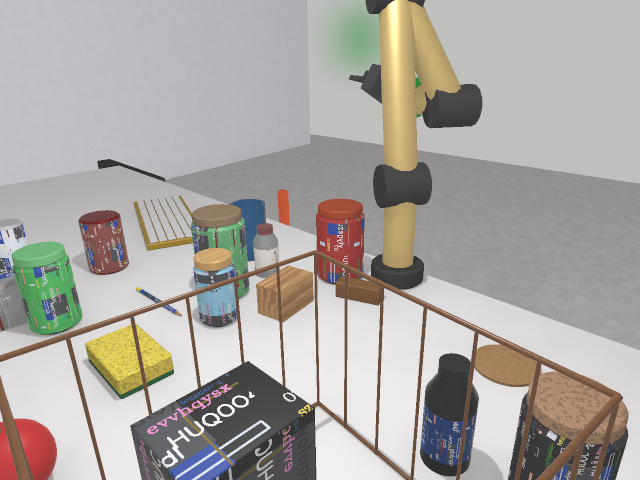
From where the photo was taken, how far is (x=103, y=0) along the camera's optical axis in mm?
3679

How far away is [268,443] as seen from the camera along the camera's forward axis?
283 millimetres

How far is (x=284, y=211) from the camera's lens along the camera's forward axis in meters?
2.399

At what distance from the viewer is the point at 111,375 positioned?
0.576 metres

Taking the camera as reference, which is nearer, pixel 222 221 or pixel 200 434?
pixel 200 434

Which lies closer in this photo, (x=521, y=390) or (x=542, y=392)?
(x=542, y=392)

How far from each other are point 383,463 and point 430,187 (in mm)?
449

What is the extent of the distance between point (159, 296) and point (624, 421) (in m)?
0.692

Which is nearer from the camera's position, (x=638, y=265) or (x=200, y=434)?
(x=200, y=434)

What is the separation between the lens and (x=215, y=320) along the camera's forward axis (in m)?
0.712

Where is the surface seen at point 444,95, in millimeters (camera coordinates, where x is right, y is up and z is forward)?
(211, 245, 791)

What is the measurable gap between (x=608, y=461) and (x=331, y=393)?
0.301m

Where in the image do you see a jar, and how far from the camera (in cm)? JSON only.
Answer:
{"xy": [218, 299], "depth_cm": 70.0}

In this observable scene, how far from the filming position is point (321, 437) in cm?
51.4

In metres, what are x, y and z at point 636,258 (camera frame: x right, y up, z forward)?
(1.799, -0.105, 2.652)

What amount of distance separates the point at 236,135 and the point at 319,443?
4.872 meters

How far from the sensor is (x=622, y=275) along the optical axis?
8.061ft

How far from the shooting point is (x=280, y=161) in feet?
16.958
